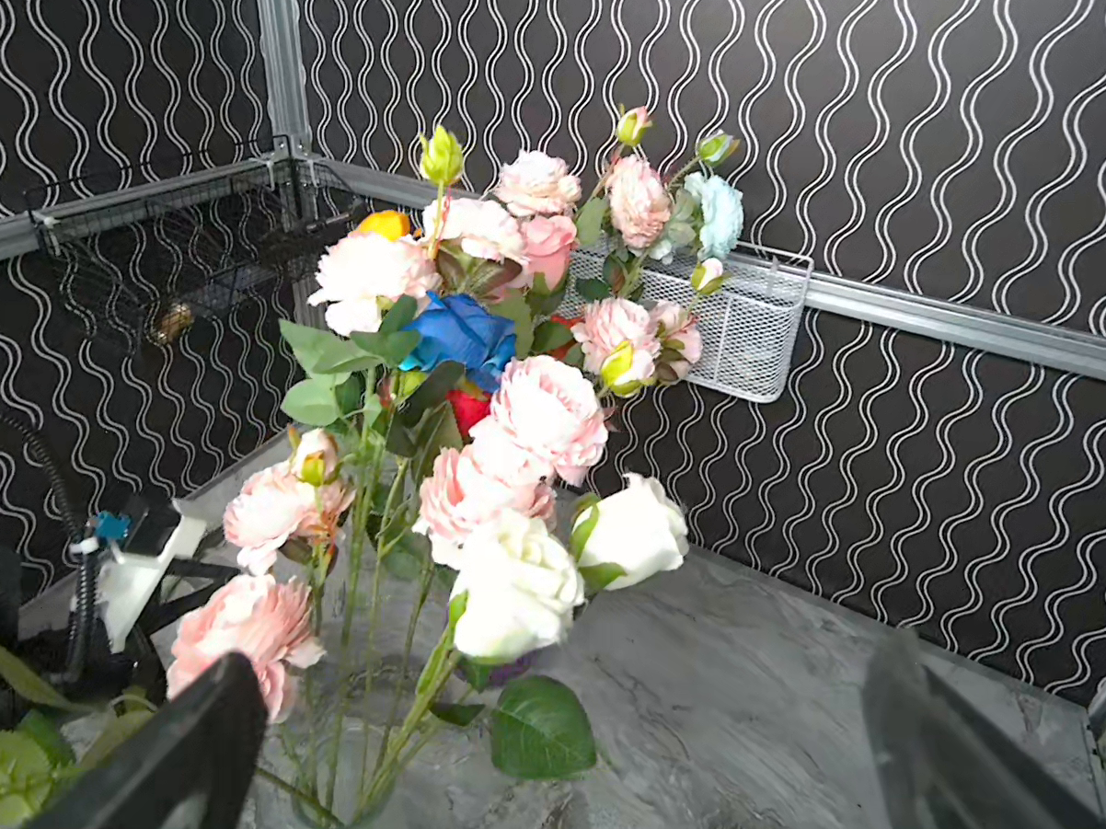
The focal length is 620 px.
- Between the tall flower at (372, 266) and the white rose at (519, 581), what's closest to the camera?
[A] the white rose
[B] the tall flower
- A
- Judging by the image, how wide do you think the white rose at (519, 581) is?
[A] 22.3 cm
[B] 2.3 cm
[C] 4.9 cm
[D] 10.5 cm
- C
